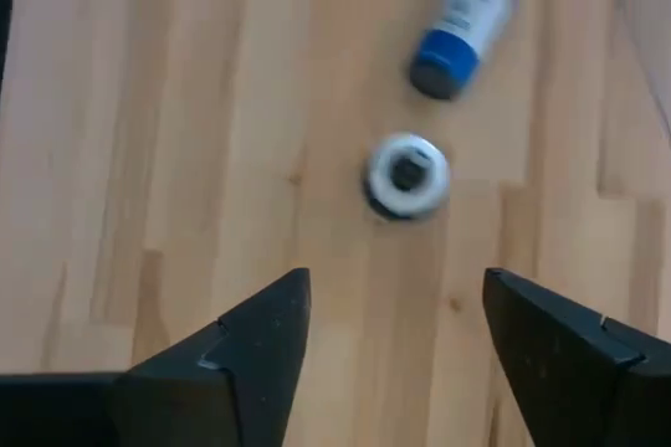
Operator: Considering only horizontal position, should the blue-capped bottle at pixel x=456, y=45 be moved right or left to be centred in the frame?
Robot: Left
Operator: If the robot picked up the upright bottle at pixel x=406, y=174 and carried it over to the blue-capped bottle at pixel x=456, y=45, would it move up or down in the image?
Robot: Up
